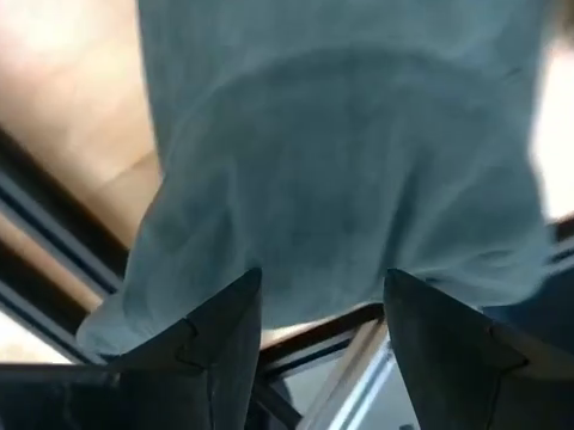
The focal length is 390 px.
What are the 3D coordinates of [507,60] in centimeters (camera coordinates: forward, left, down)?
(15.0, -8.4, -5.9)

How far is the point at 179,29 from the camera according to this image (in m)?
0.146

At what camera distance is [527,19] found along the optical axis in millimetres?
147

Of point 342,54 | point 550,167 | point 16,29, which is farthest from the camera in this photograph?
point 550,167

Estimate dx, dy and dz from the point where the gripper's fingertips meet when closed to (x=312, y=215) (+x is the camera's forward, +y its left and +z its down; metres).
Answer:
(0.031, -0.002, -0.020)

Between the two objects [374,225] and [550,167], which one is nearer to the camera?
[374,225]

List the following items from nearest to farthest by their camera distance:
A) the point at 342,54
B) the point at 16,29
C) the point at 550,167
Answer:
the point at 342,54 → the point at 16,29 → the point at 550,167

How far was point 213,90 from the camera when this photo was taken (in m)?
0.142

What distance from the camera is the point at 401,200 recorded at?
0.141 metres

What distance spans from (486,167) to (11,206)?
210mm

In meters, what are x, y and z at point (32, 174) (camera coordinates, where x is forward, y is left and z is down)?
(0.181, 0.122, -0.019)

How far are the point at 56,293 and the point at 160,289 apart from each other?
4.69 inches

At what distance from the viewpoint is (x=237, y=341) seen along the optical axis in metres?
0.071

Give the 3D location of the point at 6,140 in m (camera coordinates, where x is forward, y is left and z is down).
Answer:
(0.174, 0.130, -0.035)

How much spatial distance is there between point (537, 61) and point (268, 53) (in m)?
0.108

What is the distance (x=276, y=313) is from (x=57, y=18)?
146 mm

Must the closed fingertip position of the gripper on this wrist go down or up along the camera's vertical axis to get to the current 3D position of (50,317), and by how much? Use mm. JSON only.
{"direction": "down", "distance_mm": 39}

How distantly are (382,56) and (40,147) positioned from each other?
159 mm

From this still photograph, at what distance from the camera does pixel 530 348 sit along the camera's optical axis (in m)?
0.062

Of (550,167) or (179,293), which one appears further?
(550,167)

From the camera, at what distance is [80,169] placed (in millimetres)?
187

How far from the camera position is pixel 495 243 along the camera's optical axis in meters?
0.145

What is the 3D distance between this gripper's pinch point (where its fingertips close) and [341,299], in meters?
0.042

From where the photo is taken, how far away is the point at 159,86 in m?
0.156

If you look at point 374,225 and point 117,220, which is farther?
point 117,220

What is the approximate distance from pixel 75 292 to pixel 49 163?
7.9 cm

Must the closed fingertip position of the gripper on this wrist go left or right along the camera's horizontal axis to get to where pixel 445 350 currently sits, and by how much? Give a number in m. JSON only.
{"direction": "right", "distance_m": 0.020}
